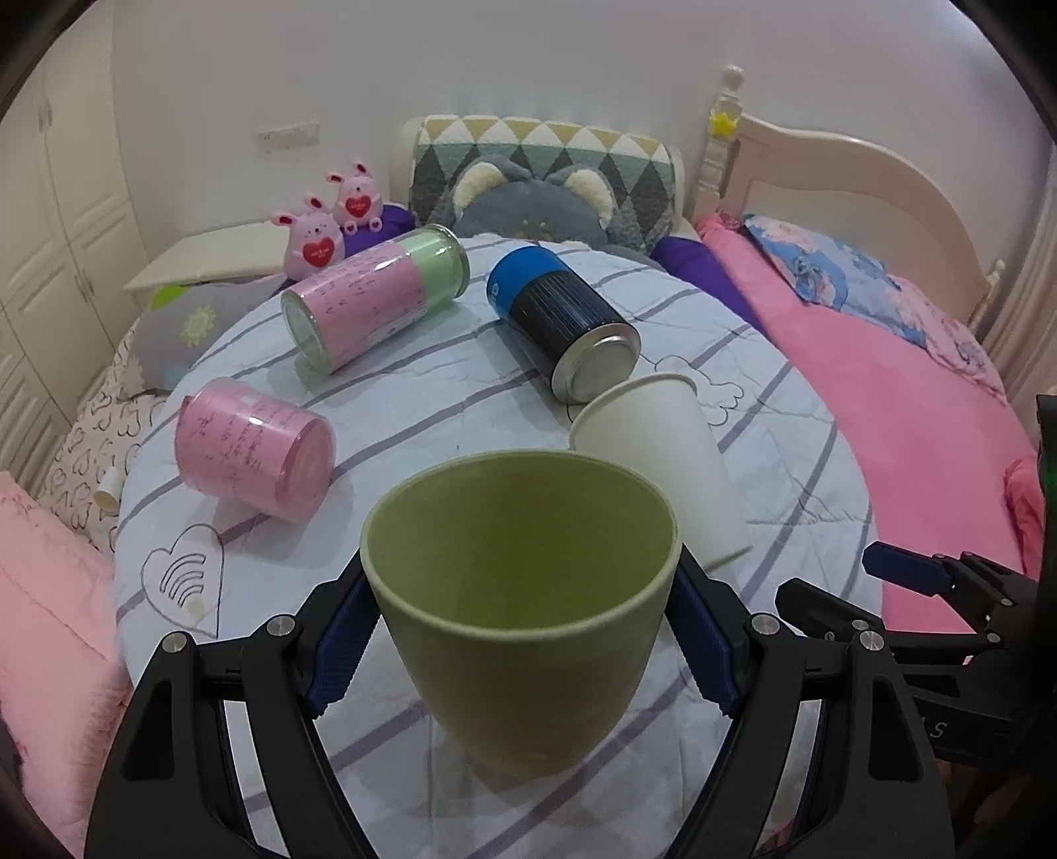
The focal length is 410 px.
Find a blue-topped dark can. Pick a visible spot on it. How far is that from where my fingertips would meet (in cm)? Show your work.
Where the fingertips would meet: pixel (519, 540), depth ~ 13.1 cm
Blue-topped dark can: pixel (578, 341), depth ~ 21.8 cm
Forward = object depth - fingertip depth = 21.8 - 13.1 = 8.7 cm
Right of the fingertips ~ 3.2 cm
Down from the fingertips ~ -8.6 cm
Total distance = sqrt(forward**2 + right**2 + down**2) = sqrt(8.7**2 + 3.2**2 + (-8.6)**2) = 12.6 cm
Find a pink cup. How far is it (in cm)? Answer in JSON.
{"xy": [265, 451], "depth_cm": 15.3}
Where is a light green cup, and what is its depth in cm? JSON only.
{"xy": [519, 573], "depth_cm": 13.3}
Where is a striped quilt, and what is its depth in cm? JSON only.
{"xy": [446, 389], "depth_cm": 25.7}
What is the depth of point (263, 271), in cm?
86.8
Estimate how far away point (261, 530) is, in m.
0.177
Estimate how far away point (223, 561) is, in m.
0.161
